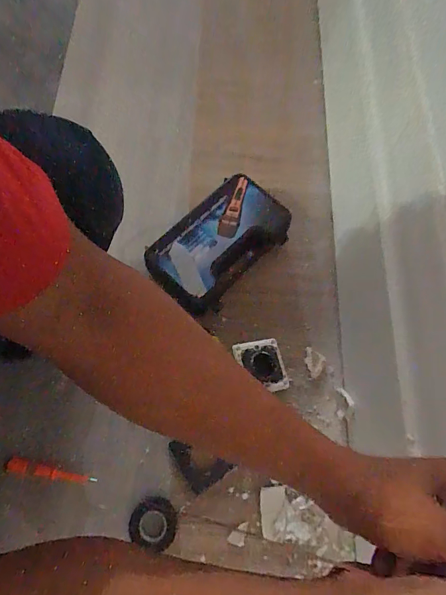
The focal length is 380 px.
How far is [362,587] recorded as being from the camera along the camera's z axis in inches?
9.21

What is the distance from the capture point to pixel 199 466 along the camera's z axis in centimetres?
58.2

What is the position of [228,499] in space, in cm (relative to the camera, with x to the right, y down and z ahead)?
(0.8, 29.9, 57.3)

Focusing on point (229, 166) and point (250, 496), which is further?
point (229, 166)

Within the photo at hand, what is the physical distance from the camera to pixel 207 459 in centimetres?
57.8

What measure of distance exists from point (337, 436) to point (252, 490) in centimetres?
15.2

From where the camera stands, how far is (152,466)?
22.84 inches

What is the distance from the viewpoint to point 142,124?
33.23 inches

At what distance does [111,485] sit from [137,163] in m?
0.743

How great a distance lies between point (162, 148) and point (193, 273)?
1.335 feet

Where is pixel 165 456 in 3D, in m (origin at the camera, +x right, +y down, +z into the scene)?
(-0.088, 0.242, 0.583)

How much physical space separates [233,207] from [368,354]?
0.329 m

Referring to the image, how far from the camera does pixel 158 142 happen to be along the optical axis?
86.9 centimetres

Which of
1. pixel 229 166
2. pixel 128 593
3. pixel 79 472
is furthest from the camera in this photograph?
pixel 229 166

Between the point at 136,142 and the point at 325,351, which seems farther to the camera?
the point at 136,142

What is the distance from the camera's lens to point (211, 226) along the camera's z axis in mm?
637

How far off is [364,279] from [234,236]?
0.232 meters

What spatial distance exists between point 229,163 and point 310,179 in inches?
7.20

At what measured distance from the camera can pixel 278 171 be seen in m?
0.802

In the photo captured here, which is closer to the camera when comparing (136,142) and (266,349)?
(266,349)

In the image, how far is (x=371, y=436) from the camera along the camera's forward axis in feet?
1.867

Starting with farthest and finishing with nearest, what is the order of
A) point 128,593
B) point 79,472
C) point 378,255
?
point 378,255
point 79,472
point 128,593

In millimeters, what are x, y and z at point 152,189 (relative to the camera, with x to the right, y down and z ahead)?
(-193, -295, 1012)
